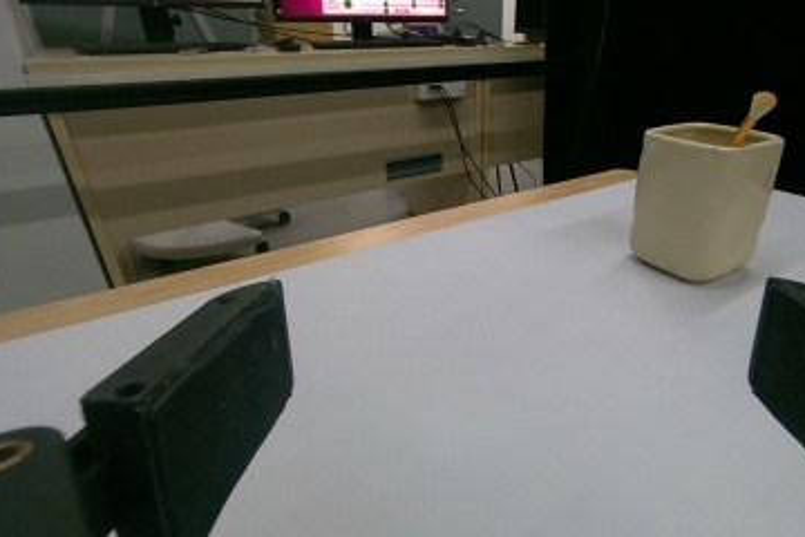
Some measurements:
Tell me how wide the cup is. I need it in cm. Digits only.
9.9
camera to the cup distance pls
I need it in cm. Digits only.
34.2
